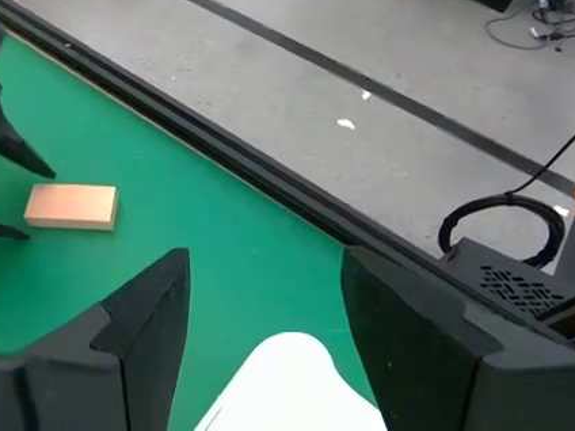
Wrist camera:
How long would the block at <71, 206> be if I held it up to a ruler, in millimeters?
about 64 millimetres
Set the gripper width for the block at <71, 206>: how wide is it, in millimeters?
about 32 millimetres
